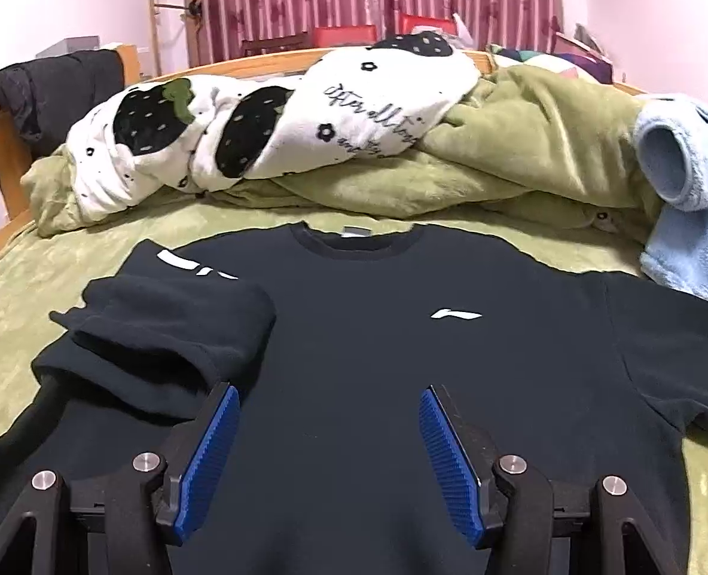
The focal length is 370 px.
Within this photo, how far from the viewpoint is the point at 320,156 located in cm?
49.6

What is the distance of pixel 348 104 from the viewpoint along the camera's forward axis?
460 millimetres

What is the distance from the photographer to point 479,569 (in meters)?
0.154

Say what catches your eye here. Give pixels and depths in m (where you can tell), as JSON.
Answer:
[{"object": "white logo", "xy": [455, 314], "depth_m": 0.342}, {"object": "sleeve", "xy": [179, 333]}, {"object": "bunched green quilt", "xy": [532, 148], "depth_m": 0.422}]

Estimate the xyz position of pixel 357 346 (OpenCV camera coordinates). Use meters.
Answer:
(0.004, 0.050, 0.310)

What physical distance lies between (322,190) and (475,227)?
22.9 cm

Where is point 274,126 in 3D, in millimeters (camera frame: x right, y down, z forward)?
(-112, -233, 486)

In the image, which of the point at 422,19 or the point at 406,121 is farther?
the point at 422,19

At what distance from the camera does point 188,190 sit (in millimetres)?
625

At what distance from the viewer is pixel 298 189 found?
0.551 metres

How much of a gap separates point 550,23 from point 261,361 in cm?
251.4

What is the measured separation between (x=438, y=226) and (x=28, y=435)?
0.504m

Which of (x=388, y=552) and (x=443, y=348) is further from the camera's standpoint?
(x=443, y=348)

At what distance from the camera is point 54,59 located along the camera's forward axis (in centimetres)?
53.2

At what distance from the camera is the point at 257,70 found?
0.804m

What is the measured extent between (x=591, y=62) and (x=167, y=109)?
94.5 cm

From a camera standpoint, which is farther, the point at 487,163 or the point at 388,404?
the point at 487,163

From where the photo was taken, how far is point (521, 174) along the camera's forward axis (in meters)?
0.443
